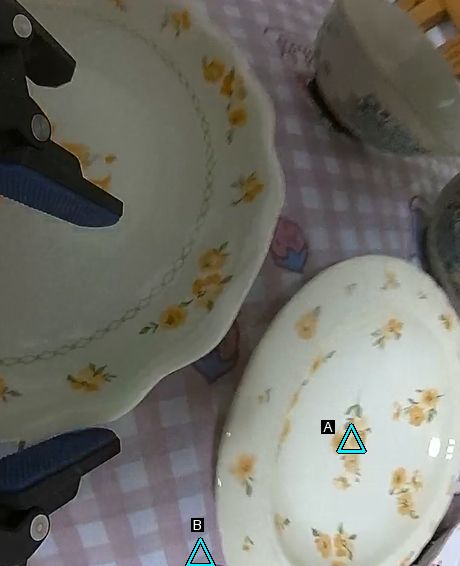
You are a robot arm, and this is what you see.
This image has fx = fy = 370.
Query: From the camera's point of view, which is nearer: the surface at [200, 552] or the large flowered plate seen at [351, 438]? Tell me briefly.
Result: The surface at [200, 552] is in front.
